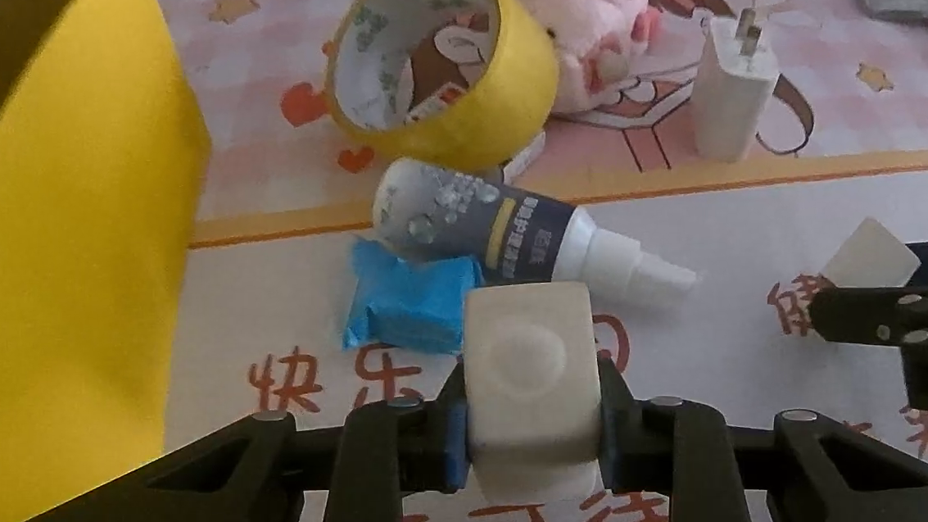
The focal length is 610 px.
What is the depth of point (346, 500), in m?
0.070
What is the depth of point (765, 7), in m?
0.360
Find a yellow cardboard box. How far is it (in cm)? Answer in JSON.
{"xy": [44, 133], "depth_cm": 12.9}
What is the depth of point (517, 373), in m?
0.112
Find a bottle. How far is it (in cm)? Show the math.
Location: (431, 211)
Opposite edges: (374, 198), (691, 287)
Size in pixels = √((691 − 374)² + (287 − 198)²) = 329 px
Actual size ≈ 11.7 cm
Depth = focal length × actual size / size in pixels = 610 × 11.7 / 329 = 21.7 cm
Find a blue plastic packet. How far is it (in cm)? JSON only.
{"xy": [413, 306], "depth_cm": 19.2}
